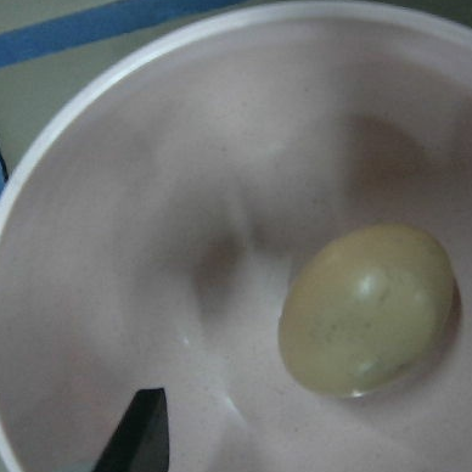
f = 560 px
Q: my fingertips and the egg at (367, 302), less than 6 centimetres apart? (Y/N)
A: Y
